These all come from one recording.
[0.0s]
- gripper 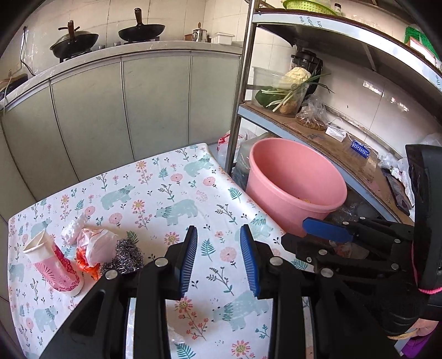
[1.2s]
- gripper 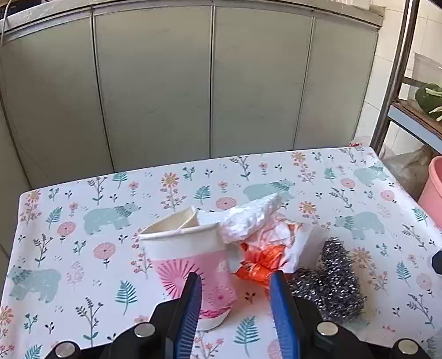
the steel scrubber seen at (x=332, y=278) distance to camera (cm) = 17.6
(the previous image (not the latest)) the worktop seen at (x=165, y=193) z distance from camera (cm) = 27.4
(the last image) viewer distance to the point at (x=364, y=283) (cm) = 21.2
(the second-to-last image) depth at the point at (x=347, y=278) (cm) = 7.2
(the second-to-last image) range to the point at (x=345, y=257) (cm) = 48.9
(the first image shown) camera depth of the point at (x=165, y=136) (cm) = 101.6
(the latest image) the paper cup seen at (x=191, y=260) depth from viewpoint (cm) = 15.9
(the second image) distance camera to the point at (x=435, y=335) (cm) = 15.5
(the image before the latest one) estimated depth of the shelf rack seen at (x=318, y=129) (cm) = 48.6
